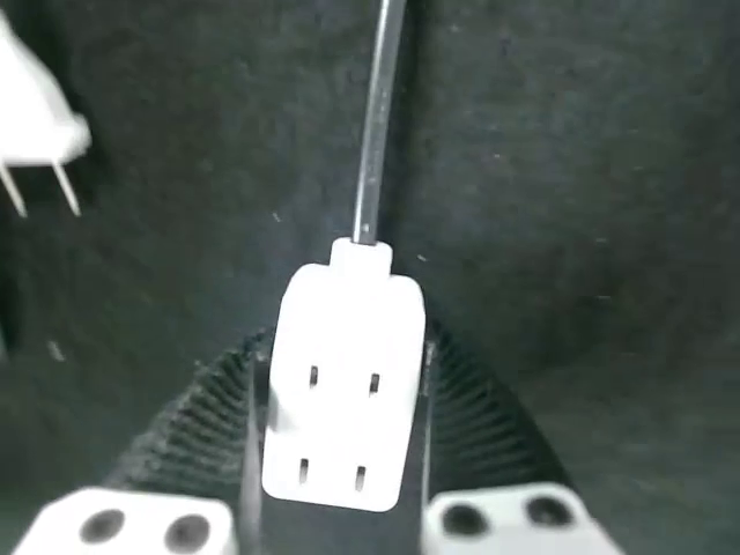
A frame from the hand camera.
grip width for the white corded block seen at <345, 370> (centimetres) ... 3.2
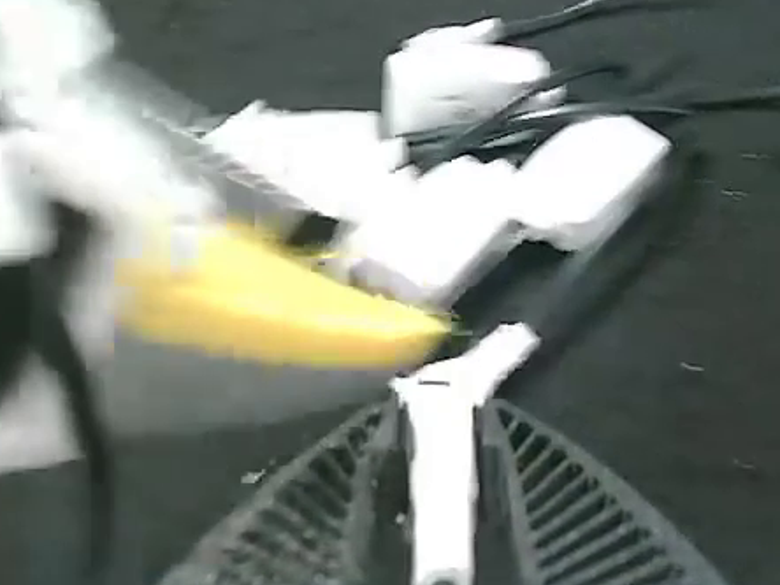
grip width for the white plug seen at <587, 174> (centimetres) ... 3.5
